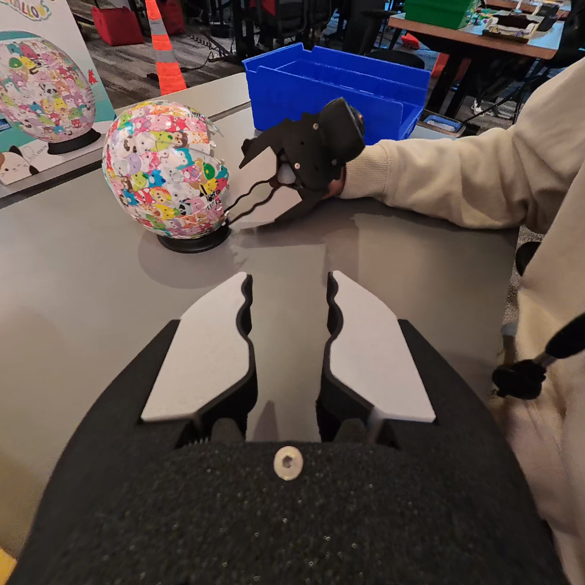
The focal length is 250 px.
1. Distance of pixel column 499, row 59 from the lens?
Roughly 45.8 in.
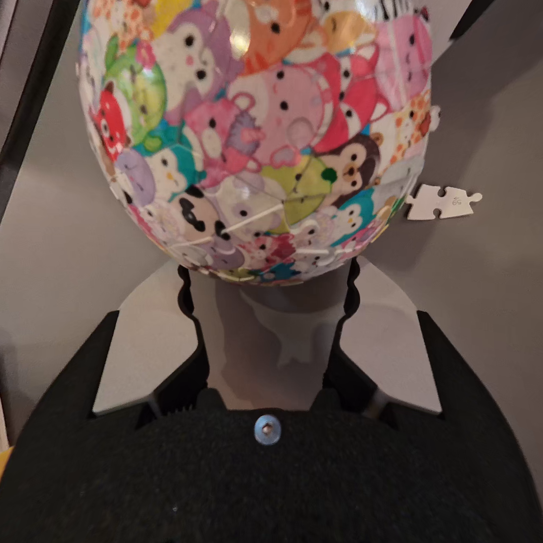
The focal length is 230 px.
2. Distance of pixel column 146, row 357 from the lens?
Roughly 2.7 in.
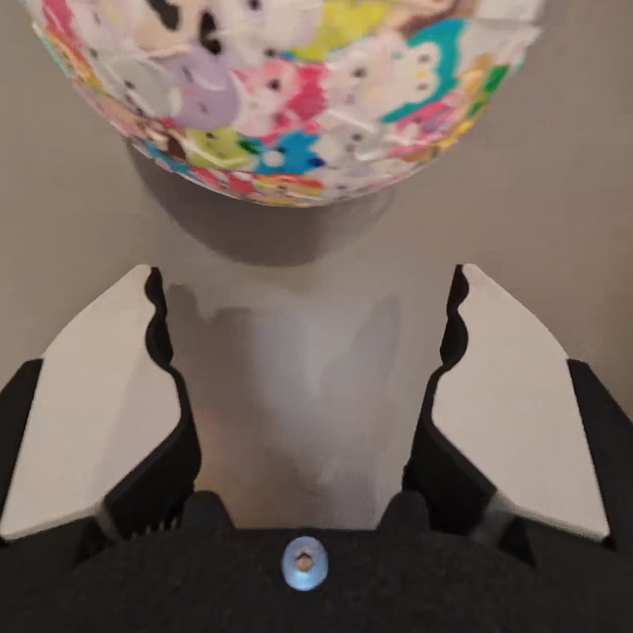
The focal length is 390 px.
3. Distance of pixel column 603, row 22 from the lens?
Roughly 7.7 in.
